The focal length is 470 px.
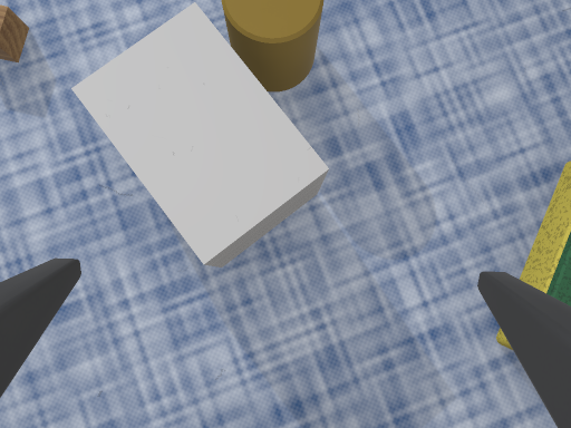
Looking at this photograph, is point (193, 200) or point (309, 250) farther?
point (309, 250)

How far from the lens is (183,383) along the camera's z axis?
21.8 centimetres

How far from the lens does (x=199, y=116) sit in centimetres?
17.8

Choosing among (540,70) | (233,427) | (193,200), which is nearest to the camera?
(193,200)

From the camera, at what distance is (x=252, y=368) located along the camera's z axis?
21.9 cm

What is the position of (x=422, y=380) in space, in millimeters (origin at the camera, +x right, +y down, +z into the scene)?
(64, 78, 220)

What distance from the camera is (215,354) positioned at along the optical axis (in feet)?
0.721

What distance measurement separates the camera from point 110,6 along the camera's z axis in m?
0.242

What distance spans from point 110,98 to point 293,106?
3.62 inches

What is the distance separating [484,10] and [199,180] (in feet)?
0.587

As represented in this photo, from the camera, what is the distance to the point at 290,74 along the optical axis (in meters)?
0.219

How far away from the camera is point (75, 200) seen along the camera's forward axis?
0.749ft

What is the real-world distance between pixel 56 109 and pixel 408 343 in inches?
8.12

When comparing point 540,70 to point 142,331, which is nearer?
point 142,331

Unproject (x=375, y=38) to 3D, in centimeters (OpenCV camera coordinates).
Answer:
(4.6, -9.0, 24.2)

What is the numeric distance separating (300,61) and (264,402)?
15.7 cm

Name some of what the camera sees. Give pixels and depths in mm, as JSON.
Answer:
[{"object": "block", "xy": [203, 136], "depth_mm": 177}, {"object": "cylinder", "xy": [274, 38], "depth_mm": 185}]

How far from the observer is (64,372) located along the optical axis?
0.714ft
